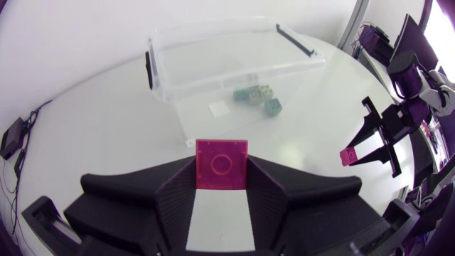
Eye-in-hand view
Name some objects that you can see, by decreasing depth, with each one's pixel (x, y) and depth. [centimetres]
1. clear plastic container: [197, 68], 33.6 cm
2. teal plastic block: [273, 107], 32.4 cm
3. teal plastic block: [266, 90], 25.5 cm
4. white square piece: [217, 109], 25.0 cm
5. teal plastic block: [241, 94], 23.9 cm
6. white square piece: [220, 222], 22.9 cm

